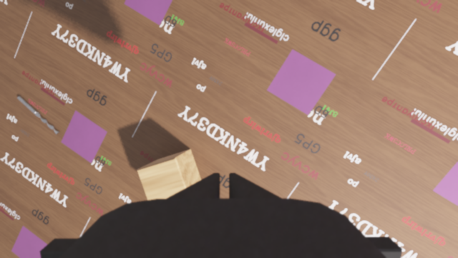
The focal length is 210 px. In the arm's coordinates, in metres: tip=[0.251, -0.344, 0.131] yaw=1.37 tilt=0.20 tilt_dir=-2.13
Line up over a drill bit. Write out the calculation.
Drill bit: at (36, 113)
Spot straight below the gripper: (245, 145)
Offset right in the image ≈ -0.286 m
Offset up in the image ≈ 0.034 m
Image right, in the arm's axes = (cos(yaw), sin(yaw)) = (cos(1.37), sin(1.37)) = (0.199, 0.980)
Image up, in the arm's axes = (-sin(yaw), cos(yaw)) = (-0.980, 0.199)
Move = offset right * image right + offset up * image up = -0.286 * (0.199, 0.980) + 0.034 * (-0.980, 0.199) = (-0.090, -0.274) m
Target = tip + move = (0.251, -0.344) + (-0.090, -0.274) = (0.161, -0.618) m
Length of the move = sqrt((-0.090)^2 + (-0.274)^2) = 0.288 m
Already lined up (within 0.02 m)? 0.288 >= 0.02, so no
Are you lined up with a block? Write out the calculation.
Block: at (169, 175)
Spot straight below the gripper: (245, 145)
Offset right in the image ≈ -0.074 m
Offset up in the image ≈ -0.025 m
Image right, in the arm's axes = (cos(yaw), sin(yaw)) = (cos(1.37), sin(1.37)) = (0.199, 0.980)
Image up, in the arm's axes = (-sin(yaw), cos(yaw)) = (-0.980, 0.199)
Move = offset right * image right + offset up * image up = -0.074 * (0.199, 0.980) + (-0.025) * (-0.980, 0.199) = (0.010, -0.077) m
Target = tip + move = (0.251, -0.344) + (0.010, -0.077) = (0.261, -0.421) m
Length of the move = sqrt(0.010^2 + (-0.077)^2) = 0.078 m
Lined up (within 0.02 m)? 0.078 >= 0.02, so no
